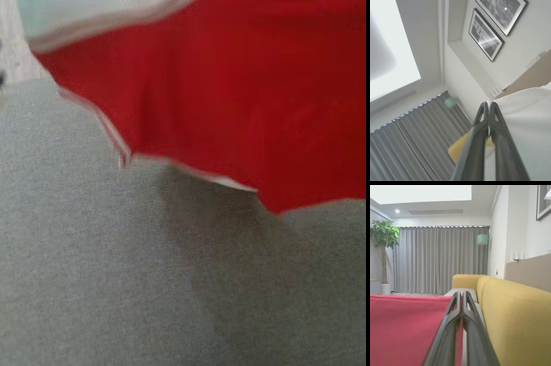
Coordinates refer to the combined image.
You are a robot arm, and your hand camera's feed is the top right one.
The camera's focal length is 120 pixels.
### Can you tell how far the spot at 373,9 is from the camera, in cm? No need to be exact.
Depth: 155cm.

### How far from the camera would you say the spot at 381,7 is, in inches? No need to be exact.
The camera is 62in from the spot at 381,7.

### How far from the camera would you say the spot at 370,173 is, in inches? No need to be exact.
Its depth is about 116in.

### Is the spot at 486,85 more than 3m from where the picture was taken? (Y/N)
N

